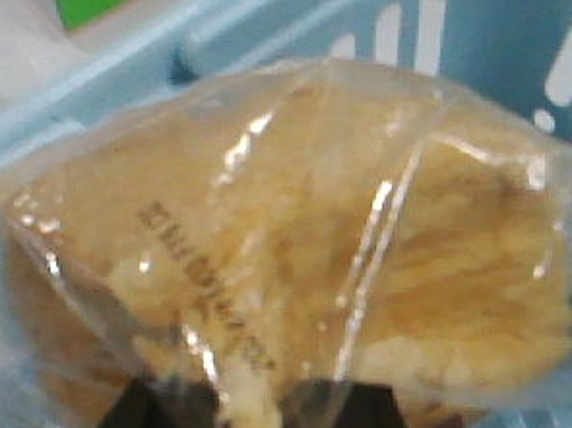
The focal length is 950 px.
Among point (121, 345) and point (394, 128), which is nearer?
point (121, 345)

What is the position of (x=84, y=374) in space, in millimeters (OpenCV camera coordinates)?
(-28, 23, 132)

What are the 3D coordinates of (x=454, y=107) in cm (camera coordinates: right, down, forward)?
(2.5, -1.6, 14.1)

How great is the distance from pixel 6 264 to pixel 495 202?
0.070m

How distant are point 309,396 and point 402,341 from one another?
22mm

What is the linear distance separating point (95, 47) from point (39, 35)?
1.20 inches

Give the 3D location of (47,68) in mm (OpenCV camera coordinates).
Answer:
(-120, -73, 477)

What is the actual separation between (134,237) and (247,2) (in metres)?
0.152

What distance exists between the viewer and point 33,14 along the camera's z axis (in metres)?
0.494

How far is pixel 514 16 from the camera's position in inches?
12.46

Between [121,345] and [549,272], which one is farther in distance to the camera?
[549,272]

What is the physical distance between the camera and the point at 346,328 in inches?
4.54

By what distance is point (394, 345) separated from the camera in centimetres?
12.2

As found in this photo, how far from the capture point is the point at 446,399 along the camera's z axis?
125 mm

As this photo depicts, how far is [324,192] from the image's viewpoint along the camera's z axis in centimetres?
12.2

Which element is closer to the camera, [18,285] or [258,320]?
[258,320]

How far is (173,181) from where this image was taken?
121 millimetres

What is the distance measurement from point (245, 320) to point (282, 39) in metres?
0.175

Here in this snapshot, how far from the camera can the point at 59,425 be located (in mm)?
142

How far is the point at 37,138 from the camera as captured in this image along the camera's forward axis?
23.1 cm
